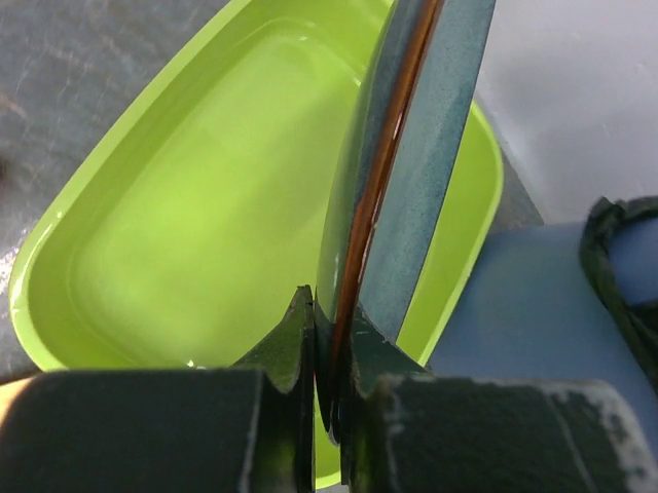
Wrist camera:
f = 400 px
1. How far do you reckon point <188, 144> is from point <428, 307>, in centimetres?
approx. 24.4 cm
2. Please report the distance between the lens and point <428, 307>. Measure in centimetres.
approx. 36.0 cm
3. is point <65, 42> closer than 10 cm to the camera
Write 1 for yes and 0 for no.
0
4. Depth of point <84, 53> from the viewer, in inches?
approx. 11.2 in
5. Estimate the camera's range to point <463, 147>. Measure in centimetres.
approx. 40.1 cm
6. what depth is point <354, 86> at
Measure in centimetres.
approx. 39.3 cm
